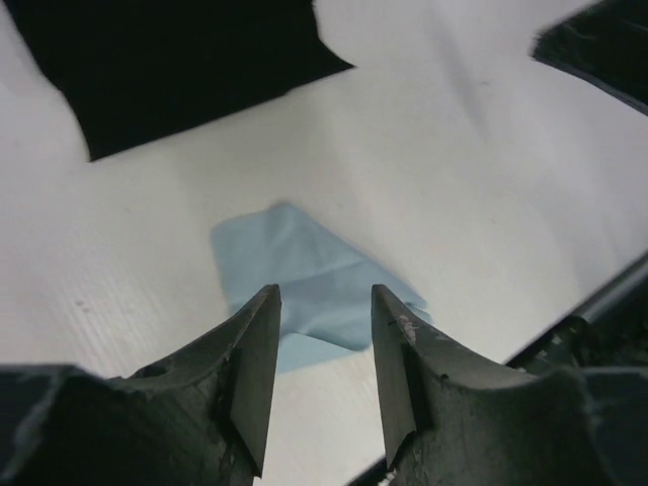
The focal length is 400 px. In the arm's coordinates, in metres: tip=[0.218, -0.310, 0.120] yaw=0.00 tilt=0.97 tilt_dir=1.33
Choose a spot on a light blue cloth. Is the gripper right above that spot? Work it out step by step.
Light blue cloth: at (275, 245)
Going straight down, the gripper lands at: (270, 280)
Gap right in the image ≈ 0.003 m
Gap up in the image ≈ 0.023 m
Image right, in the arm's axes = (cos(yaw), sin(yaw)) = (cos(0.00), sin(0.00)) = (1.000, 0.000)
Image up, in the arm's axes = (-sin(yaw), cos(yaw)) = (0.000, 1.000)
Move = gap right * image right + gap up * image up = 0.003 * (1.000, 0.000) + 0.023 * (0.000, 1.000) = (0.003, 0.023) m
New position = tip + move = (0.218, -0.310) + (0.003, 0.023) = (0.221, -0.287) m
Distance to move = sqrt(0.003^2 + 0.023^2) = 0.023 m
Lined up (within 0.02 m)? 0.023 >= 0.02, so no
